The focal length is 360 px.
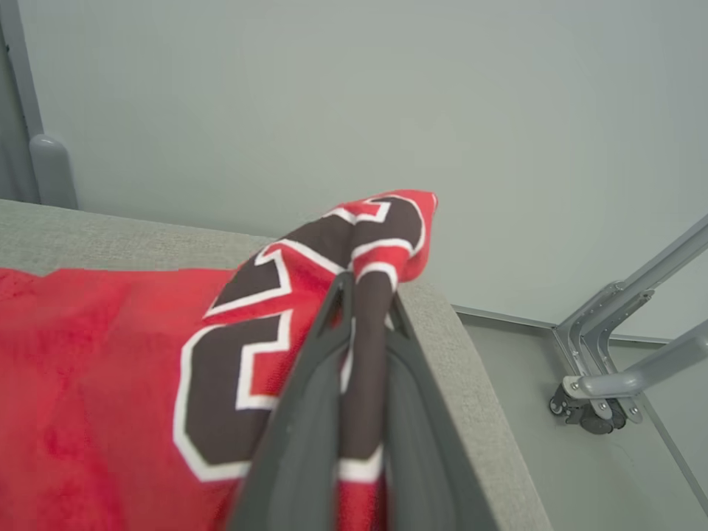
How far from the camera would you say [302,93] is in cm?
42.0

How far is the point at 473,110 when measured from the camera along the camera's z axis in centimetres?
45.5

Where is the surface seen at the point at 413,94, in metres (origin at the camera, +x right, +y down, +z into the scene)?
(0.072, -0.209, 0.432)

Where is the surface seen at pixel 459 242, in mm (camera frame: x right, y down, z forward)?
(187, -42, 631)

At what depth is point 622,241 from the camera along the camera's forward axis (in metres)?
0.670

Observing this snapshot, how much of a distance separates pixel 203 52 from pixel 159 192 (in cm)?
20.6

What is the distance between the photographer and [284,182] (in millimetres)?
508

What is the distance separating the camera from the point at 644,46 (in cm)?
40.7

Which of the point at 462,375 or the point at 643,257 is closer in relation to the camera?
the point at 462,375

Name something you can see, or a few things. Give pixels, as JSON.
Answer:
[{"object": "garment", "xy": [66, 384]}, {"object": "caster", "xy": [588, 408]}]

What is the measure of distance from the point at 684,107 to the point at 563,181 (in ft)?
0.589

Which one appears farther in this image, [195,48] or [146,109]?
[146,109]

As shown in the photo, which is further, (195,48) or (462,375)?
(195,48)

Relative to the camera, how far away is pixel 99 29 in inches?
13.85

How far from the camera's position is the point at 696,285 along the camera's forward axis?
28.03 inches

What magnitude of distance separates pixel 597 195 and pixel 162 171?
662mm

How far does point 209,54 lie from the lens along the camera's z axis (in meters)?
0.380

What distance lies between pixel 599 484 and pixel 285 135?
0.775m
